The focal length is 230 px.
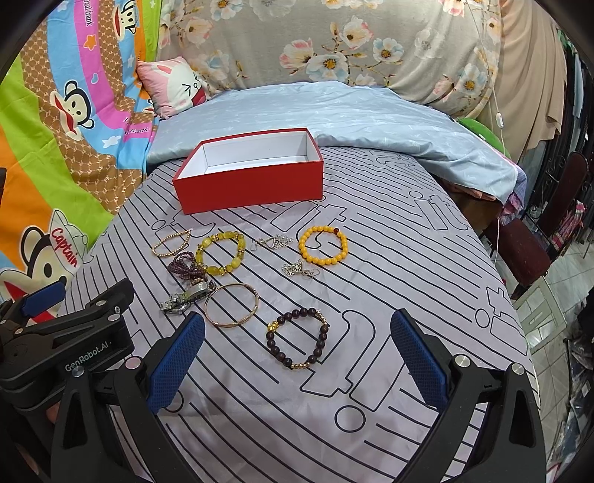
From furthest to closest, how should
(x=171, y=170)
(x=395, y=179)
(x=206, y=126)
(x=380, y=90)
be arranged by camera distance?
(x=380, y=90), (x=206, y=126), (x=171, y=170), (x=395, y=179)

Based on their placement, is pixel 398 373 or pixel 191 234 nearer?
pixel 398 373

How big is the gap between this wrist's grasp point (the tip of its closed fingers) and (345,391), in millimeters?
102

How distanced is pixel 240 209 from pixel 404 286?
25.7cm

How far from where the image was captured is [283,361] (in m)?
0.19

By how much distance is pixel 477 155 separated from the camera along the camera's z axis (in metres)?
0.48

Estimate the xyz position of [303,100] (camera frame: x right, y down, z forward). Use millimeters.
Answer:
(23, -615, 802)

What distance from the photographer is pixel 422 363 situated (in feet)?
0.24

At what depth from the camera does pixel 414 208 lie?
0.33 metres

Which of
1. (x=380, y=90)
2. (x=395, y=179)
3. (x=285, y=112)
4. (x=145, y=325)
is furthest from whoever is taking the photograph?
(x=380, y=90)

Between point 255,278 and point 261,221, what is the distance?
0.10 meters

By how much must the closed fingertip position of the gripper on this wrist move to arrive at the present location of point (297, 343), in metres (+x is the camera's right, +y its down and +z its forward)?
(-0.002, 0.051, 0.075)

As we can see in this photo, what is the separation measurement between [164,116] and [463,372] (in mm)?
1174

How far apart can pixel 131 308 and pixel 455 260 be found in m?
0.43

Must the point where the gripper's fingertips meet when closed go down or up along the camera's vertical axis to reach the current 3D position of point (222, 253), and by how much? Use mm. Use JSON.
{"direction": "up", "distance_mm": 33}

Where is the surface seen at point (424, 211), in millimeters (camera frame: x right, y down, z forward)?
(202, -61, 326)

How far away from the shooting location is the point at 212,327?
0.22 m

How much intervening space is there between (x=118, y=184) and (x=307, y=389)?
63.5 cm

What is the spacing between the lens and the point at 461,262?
0.26m

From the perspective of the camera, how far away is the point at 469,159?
1.558 feet

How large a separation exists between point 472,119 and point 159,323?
1.53 metres

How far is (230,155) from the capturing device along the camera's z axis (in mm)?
456

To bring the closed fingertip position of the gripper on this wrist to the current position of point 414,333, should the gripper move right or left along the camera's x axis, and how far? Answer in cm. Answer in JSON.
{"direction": "right", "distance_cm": 4.9}

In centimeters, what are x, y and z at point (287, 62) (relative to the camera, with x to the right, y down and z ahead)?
(-5.6, -98.1, 90.7)

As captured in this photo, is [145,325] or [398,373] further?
[145,325]

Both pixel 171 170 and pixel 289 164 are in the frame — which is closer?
pixel 289 164

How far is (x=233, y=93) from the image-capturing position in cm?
93.6
